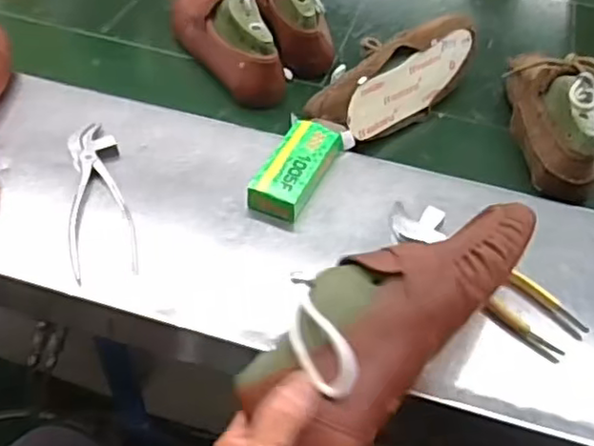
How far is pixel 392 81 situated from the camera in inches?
28.41

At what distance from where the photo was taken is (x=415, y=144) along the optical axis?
744mm

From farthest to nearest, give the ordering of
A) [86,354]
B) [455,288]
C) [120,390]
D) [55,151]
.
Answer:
[120,390] → [86,354] → [55,151] → [455,288]

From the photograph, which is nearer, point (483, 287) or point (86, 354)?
point (483, 287)

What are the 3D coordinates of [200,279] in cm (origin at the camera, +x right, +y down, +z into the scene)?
(-8.3, 4.9, 56.8)

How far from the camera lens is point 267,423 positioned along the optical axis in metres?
0.384

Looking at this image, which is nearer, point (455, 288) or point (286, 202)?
point (455, 288)

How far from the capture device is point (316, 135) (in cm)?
63.3

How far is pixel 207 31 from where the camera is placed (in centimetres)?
80.2

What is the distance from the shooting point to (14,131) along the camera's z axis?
662 mm

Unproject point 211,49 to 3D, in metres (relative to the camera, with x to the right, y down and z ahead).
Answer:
(-0.105, -0.214, 0.792)

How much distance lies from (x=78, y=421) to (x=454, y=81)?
0.911 meters

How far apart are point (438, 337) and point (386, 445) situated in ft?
1.638

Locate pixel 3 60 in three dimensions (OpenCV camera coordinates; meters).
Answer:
(-0.312, -0.173, 0.696)

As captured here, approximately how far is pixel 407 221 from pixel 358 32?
0.391m

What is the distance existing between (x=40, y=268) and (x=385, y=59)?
0.408m

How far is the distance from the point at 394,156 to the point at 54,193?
1.192ft

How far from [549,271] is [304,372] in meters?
0.304

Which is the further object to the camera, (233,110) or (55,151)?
(233,110)

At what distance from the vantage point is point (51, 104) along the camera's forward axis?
26.92 inches

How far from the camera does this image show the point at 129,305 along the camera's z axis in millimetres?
544

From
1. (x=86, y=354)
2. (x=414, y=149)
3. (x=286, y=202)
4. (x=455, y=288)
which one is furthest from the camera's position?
(x=86, y=354)

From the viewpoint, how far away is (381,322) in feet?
1.366
